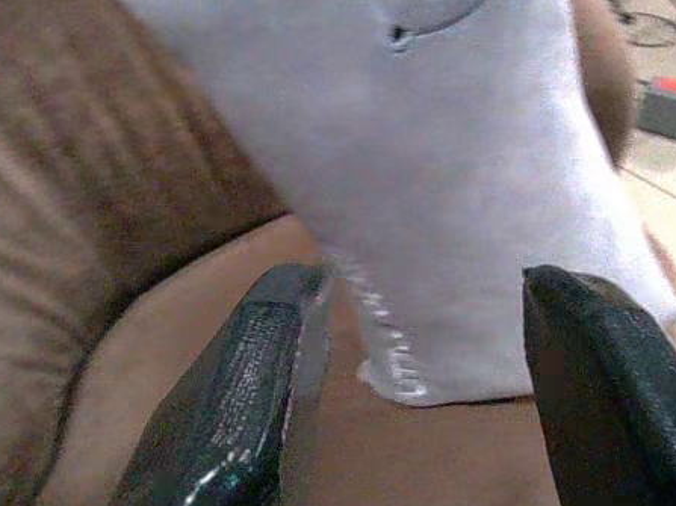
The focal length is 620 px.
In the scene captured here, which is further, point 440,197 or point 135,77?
point 135,77

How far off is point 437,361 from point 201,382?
0.43 m

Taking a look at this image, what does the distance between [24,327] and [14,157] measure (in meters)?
0.15

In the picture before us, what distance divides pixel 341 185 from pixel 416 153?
57 millimetres

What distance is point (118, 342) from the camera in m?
0.66

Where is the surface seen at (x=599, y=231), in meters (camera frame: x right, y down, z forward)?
(0.189, -0.015, 0.429)

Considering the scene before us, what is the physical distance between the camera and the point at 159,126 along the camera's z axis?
0.63 m

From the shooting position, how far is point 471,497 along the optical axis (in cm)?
47.2

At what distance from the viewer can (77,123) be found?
596 millimetres

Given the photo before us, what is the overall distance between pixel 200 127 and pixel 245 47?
0.29 metres

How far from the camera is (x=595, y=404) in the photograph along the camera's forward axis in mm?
70

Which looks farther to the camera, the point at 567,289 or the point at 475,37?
the point at 475,37

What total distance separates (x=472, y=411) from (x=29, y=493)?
37.8cm

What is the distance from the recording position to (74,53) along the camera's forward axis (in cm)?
58.8

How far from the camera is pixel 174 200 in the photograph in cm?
66.6

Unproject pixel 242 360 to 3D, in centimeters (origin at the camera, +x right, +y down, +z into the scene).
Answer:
(-1.1, 1.2, 7.0)

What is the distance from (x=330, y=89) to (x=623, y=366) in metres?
0.33

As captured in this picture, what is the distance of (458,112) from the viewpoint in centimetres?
37.1

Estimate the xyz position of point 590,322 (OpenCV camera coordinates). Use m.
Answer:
(0.031, 0.009, 0.074)

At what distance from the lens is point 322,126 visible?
0.39 meters

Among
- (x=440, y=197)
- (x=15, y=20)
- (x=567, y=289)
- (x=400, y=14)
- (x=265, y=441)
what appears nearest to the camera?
(x=265, y=441)

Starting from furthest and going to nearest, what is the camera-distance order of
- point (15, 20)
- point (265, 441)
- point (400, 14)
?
1. point (15, 20)
2. point (400, 14)
3. point (265, 441)

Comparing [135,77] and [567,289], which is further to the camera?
[135,77]
